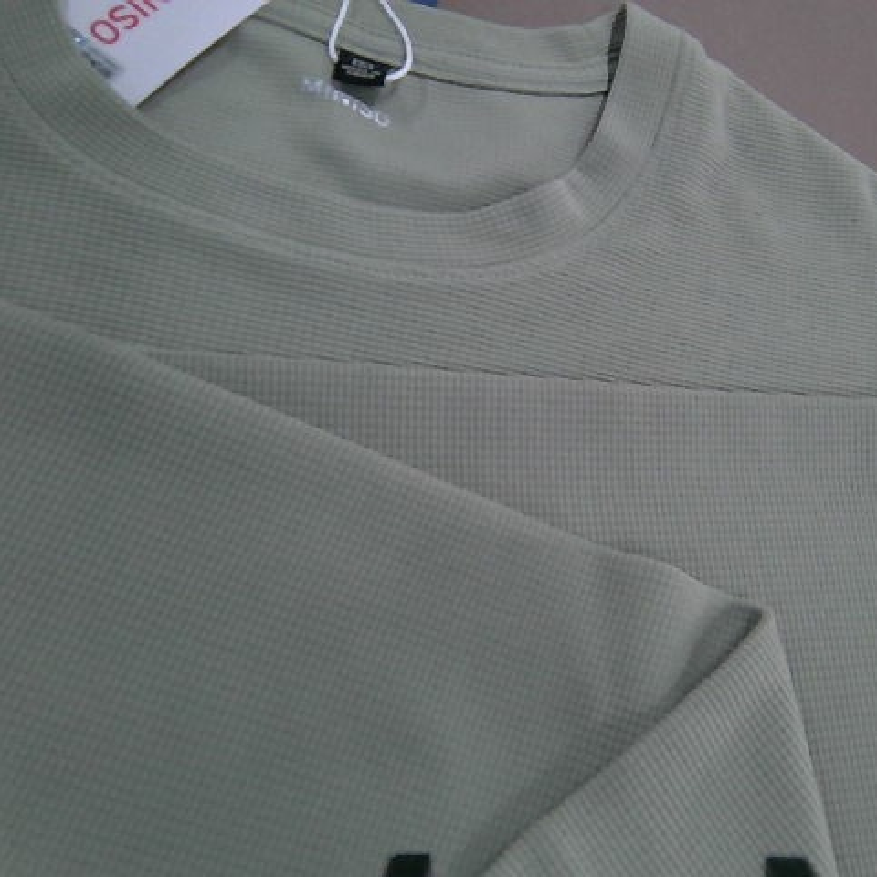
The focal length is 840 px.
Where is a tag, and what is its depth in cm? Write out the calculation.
Pixel: (355, 72)
Edge pixels: (337, 63), (384, 79)
Size in pixels = sqrt((384 - 337)**2 + (79 - 63)**2) = 50 px
Real size ~ 1.4 cm
Distance = focal length * real size / size in pixels = 840 * 1.4 / 50 = 23.5 cm
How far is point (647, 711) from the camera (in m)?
0.212
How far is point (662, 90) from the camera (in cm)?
27.2
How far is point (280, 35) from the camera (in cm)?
24.3
